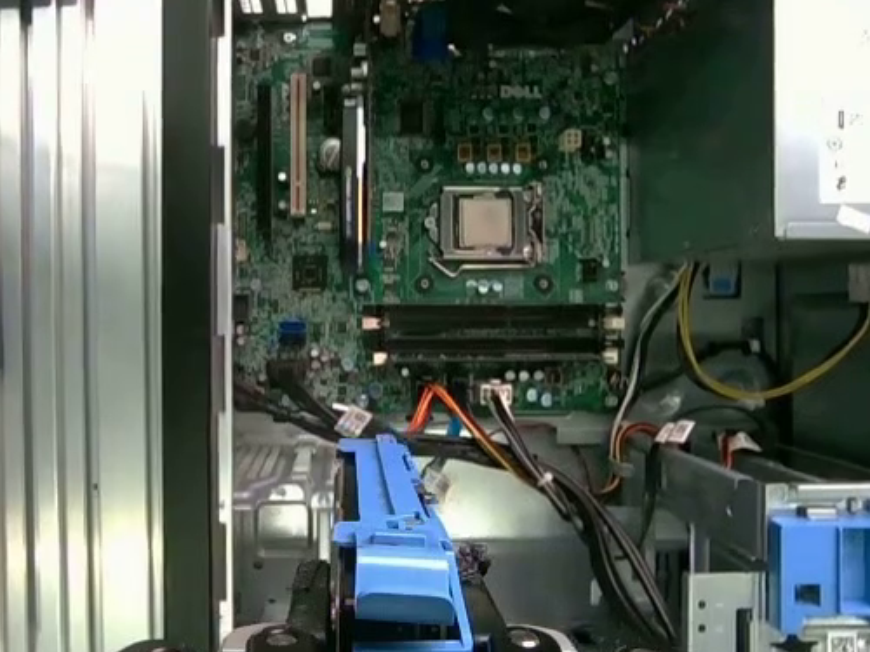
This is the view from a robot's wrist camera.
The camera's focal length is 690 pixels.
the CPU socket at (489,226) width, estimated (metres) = 0.066
